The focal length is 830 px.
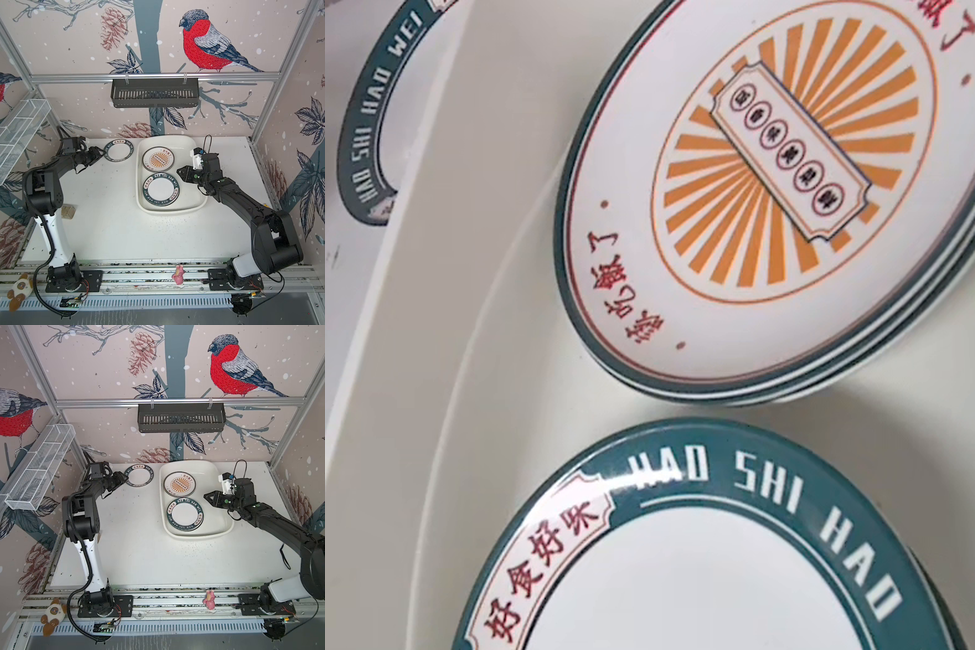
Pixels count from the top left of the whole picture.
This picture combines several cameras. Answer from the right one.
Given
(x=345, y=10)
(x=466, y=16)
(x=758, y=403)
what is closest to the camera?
(x=758, y=403)

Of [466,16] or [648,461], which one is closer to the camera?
[648,461]

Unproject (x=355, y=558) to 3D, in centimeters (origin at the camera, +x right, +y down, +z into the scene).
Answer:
(-10.5, 7.8, 28.4)

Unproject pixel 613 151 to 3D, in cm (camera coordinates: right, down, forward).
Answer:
(-1.7, -6.8, 36.1)

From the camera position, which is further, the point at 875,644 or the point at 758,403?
the point at 758,403

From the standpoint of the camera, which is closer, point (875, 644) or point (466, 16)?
point (875, 644)

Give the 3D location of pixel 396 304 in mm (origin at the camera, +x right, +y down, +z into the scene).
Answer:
(-96, -7, 307)

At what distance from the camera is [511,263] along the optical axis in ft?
1.14

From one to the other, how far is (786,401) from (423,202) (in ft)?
0.51

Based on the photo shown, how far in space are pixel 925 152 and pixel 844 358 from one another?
0.226 ft

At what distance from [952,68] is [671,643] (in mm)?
192

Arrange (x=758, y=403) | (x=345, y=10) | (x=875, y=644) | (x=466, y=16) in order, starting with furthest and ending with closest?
(x=345, y=10), (x=466, y=16), (x=758, y=403), (x=875, y=644)

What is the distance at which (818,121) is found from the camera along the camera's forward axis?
1.008ft

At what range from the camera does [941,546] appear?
24.3 cm

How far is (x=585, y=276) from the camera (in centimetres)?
33.9

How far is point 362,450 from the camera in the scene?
0.958 ft

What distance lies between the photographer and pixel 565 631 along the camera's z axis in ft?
0.94

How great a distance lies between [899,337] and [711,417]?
0.06m

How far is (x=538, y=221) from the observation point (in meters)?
0.36

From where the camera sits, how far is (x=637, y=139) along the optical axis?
358 millimetres

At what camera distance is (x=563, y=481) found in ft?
0.97

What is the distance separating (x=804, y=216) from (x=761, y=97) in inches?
2.23

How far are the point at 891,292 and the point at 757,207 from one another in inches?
2.84
